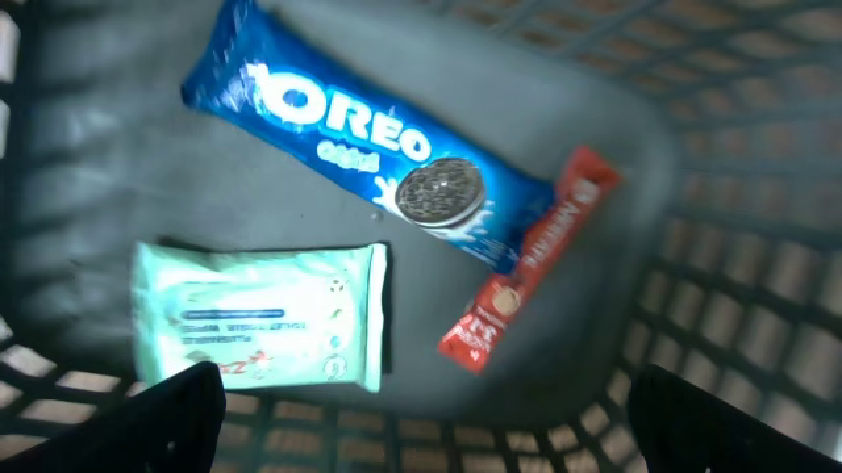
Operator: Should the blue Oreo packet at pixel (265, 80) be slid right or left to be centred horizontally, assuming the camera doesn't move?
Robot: right
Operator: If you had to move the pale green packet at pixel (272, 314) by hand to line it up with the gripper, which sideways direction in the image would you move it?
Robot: right
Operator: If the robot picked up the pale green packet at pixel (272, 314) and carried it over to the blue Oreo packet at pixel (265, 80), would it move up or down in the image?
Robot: up
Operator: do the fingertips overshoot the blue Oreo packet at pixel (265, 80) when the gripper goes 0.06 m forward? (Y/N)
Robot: N
